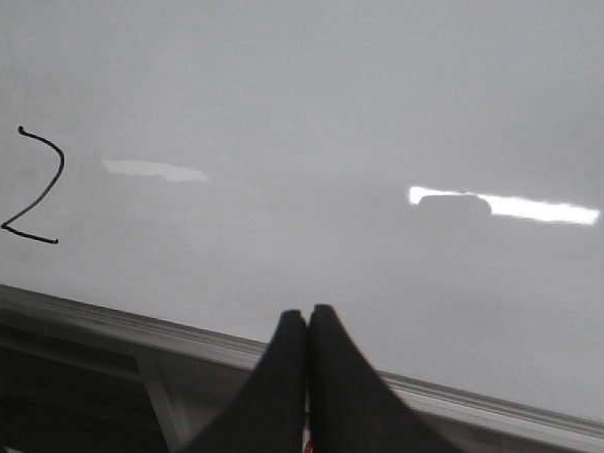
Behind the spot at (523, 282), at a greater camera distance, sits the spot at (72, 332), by 0.094 metres.
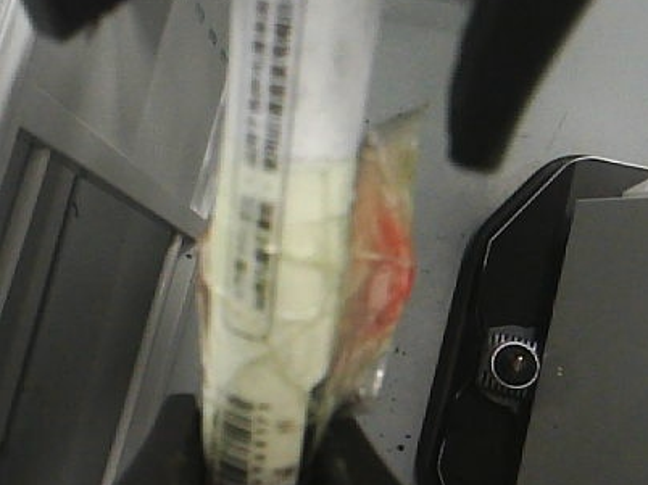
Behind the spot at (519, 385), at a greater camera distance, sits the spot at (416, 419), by 0.180 metres.
